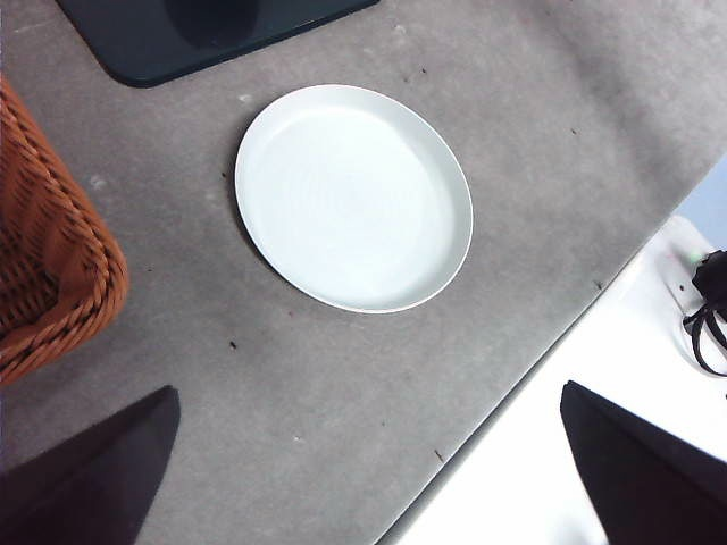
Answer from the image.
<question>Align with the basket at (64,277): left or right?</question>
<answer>Left.</answer>
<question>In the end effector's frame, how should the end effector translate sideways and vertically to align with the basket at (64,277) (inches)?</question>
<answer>6.8 in to the left, 1.3 in down.</answer>
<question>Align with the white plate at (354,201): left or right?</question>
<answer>Left.</answer>
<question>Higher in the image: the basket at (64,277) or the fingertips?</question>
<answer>The basket at (64,277).</answer>
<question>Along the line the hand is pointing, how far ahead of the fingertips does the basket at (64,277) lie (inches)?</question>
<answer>Approximately 6.4 in.</answer>
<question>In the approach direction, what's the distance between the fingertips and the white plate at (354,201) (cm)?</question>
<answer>Approximately 28.8 cm.</answer>
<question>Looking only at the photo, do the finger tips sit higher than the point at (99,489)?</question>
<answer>Yes.</answer>
